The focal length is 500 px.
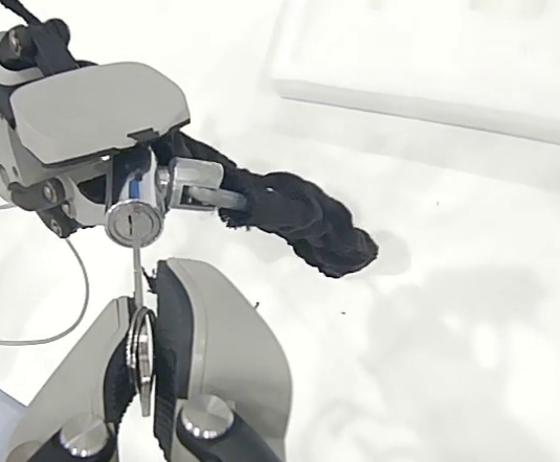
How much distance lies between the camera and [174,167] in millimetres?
174

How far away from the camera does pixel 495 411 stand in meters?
0.400

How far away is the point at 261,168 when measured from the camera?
49.3 centimetres

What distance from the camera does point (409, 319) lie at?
1.412 feet

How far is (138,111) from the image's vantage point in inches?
6.65

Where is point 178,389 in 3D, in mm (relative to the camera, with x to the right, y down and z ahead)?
(-20, 31, 94)

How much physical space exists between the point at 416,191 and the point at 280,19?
213 mm

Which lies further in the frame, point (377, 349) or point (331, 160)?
point (331, 160)

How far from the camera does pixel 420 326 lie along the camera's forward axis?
426 millimetres

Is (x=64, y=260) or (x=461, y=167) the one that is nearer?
(x=461, y=167)

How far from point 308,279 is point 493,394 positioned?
0.169 m

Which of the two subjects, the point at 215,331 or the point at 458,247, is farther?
the point at 458,247

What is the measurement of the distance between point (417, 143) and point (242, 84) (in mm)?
175

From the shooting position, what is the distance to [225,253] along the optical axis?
0.490 metres

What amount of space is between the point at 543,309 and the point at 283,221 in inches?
11.29

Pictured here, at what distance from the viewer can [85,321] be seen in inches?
20.72

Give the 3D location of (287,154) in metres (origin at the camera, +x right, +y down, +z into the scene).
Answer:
(0.003, -0.070, 0.487)

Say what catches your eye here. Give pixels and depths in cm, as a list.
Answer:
- keyhole (131, 220): 15.7 cm
